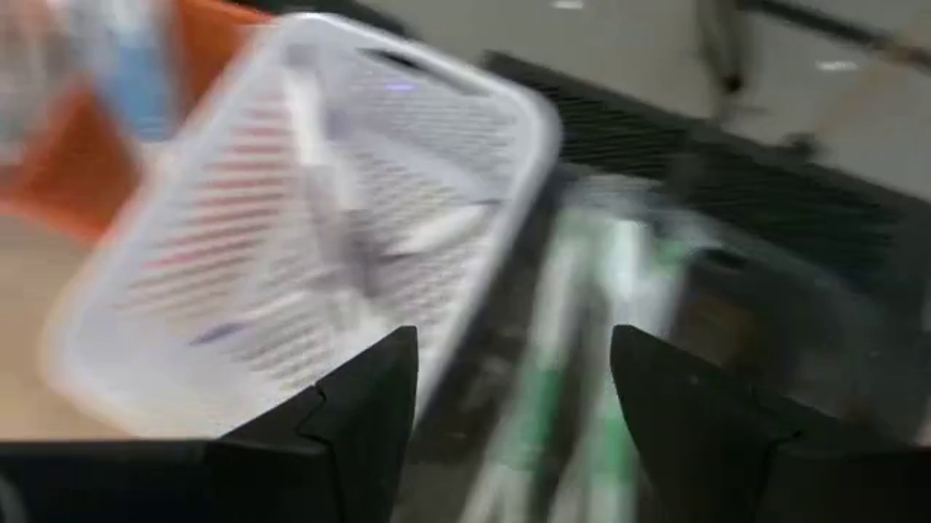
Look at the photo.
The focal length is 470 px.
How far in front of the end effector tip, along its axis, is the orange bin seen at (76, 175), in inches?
Close to 7.2 inches.

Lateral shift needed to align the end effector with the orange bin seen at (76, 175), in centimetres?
24.3 centimetres to the left to line up with the orange bin seen at (76, 175).

